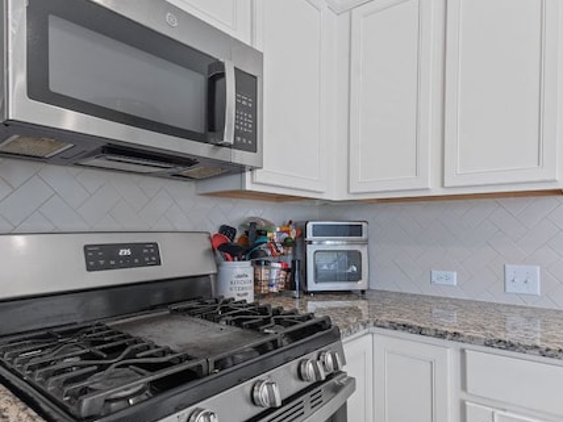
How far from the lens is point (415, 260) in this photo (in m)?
2.04

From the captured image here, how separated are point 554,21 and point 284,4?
37.8 inches

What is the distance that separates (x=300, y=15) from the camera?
176 centimetres

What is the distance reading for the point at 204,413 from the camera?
740 millimetres

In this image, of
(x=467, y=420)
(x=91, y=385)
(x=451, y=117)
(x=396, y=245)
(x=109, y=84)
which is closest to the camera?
(x=91, y=385)

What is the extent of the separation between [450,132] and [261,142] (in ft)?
2.52

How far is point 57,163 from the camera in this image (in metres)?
1.25

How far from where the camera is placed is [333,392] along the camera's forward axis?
1.14 metres

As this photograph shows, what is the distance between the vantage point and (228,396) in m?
0.82

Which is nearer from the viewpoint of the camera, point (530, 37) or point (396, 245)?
point (530, 37)

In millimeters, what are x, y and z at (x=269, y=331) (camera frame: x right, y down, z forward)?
(-35, 335, 1112)

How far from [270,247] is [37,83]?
1.15m

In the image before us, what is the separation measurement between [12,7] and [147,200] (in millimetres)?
762

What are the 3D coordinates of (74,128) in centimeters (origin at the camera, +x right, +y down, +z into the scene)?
(-48, -19, 95)

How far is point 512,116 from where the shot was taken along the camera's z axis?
1.53 meters

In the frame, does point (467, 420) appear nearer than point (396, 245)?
Yes

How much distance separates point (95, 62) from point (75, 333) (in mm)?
724

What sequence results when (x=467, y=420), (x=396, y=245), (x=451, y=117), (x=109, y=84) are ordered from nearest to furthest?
1. (x=109, y=84)
2. (x=467, y=420)
3. (x=451, y=117)
4. (x=396, y=245)

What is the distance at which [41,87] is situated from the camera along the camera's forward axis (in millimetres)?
896

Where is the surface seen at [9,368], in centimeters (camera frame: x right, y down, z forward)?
(-58, 34, 84)

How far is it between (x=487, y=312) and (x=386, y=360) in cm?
48

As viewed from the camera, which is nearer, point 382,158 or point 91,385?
point 91,385

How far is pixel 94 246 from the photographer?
1.27 meters
